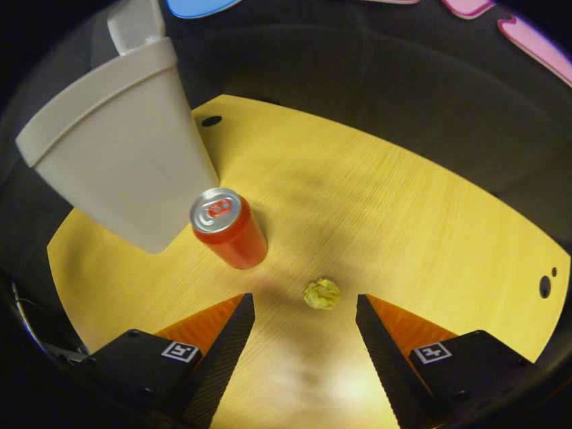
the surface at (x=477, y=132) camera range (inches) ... 10
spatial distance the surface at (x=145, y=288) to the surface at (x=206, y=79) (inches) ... 20
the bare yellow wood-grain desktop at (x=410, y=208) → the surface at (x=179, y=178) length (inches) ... 14
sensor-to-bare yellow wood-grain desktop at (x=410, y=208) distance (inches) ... 12
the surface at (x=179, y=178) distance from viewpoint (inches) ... 11
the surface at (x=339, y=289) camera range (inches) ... 10
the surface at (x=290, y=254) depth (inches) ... 11
